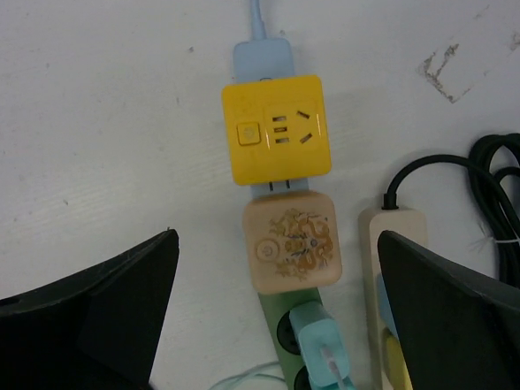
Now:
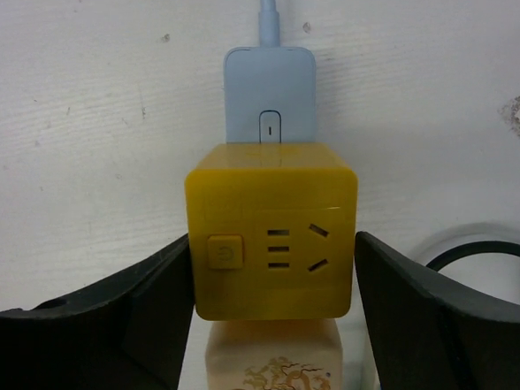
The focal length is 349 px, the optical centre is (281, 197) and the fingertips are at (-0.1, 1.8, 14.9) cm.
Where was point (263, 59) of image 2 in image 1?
[257, 47]
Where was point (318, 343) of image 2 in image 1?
[315, 196]
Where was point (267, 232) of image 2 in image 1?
[272, 119]
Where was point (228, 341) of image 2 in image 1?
[255, 201]
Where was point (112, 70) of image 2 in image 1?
[153, 74]
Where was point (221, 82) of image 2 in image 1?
[231, 73]
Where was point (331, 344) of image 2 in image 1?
[323, 195]
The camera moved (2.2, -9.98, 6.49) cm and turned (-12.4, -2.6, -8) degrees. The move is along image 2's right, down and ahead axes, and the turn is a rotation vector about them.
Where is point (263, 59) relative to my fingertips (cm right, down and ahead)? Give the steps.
Same point in image 1: (257, 47)
Lens distortion: small
Without the rotation = (257, 47) rotated by (12.4, 2.6, 8) degrees = (300, -54)
Shift in y = -54 - 59 = -113 px
Pixels from centre = -54 - 197 = -251 px
Depth = (focal length * move down - pixels from centre * move ahead) / shift = (349 * (-9.98) - (-251) * 6.49) / (-113) = (-3483.02 - (-1628.99)) / (-113) = -1854.03 / (-113) = 16.4 cm
Right of the camera = (x - centre x) * depth / focal length = (263 - 281) * 16.4 / 349 = -0.8 cm
Down from the camera = (y - centre y) * depth / focal length = (59 - 197) * 16.4 / 349 = -6.5 cm
Offset = (right, down, depth) - fingertips = (-0.8, -6.5, 16.4) - (-0.1, 1.8, 14.9) = (-0.7, -8.3, 1.5) cm
Between the fingers? no
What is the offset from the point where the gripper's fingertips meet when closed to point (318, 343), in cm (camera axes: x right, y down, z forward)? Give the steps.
Same point in image 1: (315, 196)
Lens distortion: small
Without the rotation = (315, 196) rotated by (12.4, 2.6, 8) degrees = (337, 125)
Shift in y = 125 - 343 = -218 px
Pixels from centre = 125 - 197 = -72 px
Depth = (focal length * move down - pixels from centre * move ahead) / shift = (349 * (-9.98) - (-72) * 6.49) / (-218) = (-3483.02 - (-467.28)) / (-218) = -3015.74 / (-218) = 13.8 cm
Right of the camera = (x - centre x) * depth / focal length = (318 - 281) * 13.8 / 349 = 1.5 cm
Down from the camera = (y - centre y) * depth / focal length = (343 - 197) * 13.8 / 349 = 5.8 cm
Offset = (right, down, depth) - fingertips = (1.5, 5.8, 13.8) - (-0.1, 1.8, 14.9) = (1.6, 4.0, -1.1) cm
Between the fingers? maybe
